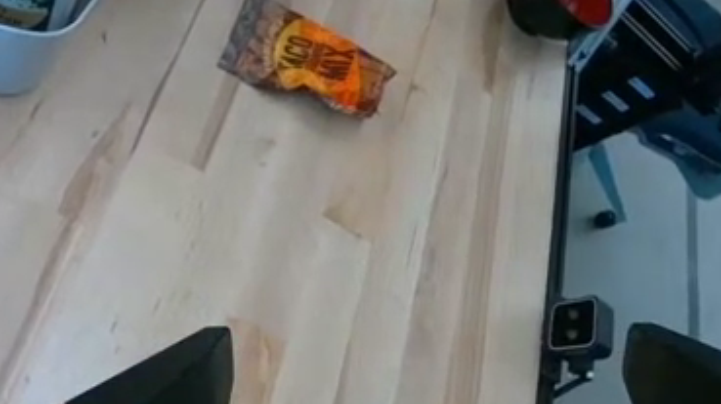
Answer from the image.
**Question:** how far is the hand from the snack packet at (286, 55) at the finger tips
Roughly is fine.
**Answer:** 15 in.

